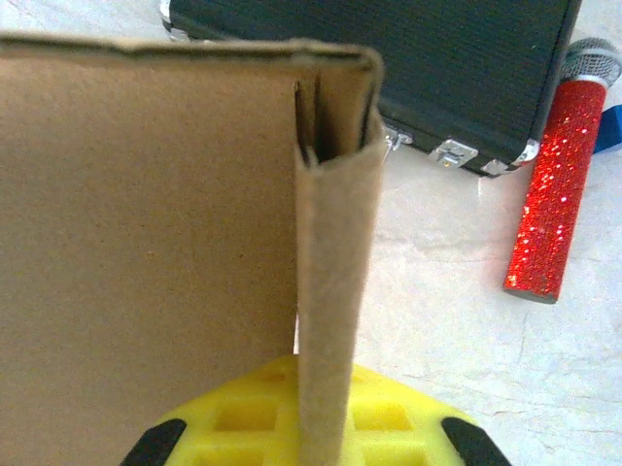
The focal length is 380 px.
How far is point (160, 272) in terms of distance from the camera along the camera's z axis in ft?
0.32

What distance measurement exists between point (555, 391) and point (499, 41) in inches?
11.25

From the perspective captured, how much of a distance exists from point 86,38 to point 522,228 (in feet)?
1.31

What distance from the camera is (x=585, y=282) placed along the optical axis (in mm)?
333

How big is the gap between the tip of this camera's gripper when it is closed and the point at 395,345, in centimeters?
23.5

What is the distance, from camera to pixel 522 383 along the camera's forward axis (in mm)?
315

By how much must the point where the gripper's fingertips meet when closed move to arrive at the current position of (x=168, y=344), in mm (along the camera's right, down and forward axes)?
(-41, -3, 17)

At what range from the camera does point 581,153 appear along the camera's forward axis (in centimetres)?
30.4

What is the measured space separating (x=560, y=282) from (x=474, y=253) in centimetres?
6.5

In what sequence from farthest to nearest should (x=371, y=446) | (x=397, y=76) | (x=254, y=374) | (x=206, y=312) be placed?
(x=397, y=76) > (x=206, y=312) > (x=254, y=374) > (x=371, y=446)

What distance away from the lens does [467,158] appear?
29.8cm

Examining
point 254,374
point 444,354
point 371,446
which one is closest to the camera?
point 371,446

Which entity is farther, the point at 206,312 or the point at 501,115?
the point at 501,115

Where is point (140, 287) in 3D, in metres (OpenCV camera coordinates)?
(-0.044, 0.014, 0.101)

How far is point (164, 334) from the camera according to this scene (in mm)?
108

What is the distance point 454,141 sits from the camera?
0.930 ft

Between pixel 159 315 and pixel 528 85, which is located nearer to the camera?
pixel 159 315

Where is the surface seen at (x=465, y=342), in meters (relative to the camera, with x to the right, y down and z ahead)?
(0.132, 0.090, 0.316)

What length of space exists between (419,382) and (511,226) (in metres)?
0.16

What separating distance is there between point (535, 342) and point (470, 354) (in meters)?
0.06

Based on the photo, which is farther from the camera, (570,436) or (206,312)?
(570,436)

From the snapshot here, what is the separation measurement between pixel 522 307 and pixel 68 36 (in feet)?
1.47

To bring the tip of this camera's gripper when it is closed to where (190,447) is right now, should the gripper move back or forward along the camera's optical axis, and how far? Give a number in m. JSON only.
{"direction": "back", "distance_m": 0.036}

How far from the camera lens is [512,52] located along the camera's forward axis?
28.1cm

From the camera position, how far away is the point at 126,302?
0.10 m

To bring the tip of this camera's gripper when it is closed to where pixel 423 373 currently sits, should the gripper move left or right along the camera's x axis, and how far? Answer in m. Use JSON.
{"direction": "right", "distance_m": 0.093}

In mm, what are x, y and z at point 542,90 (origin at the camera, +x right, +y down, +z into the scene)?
(175, -106, 280)
